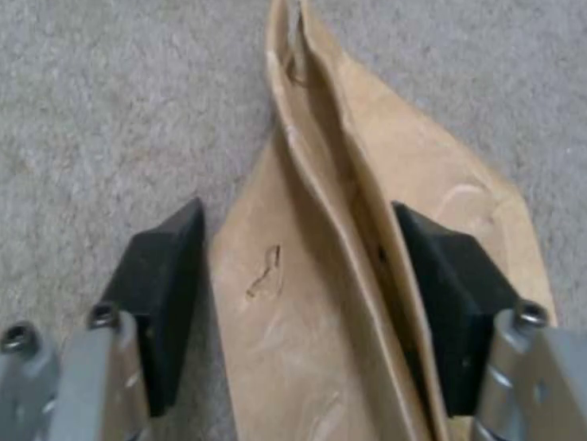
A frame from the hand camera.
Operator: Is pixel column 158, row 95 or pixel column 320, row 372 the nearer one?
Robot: Pixel column 320, row 372.
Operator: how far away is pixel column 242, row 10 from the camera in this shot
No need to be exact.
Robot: 17 cm.
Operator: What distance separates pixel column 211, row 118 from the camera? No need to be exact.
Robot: 15 cm.
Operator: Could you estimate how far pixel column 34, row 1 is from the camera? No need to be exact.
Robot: 15 cm.
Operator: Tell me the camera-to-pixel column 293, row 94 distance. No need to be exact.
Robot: 14 cm.
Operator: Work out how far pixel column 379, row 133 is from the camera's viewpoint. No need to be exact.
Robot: 15 cm.
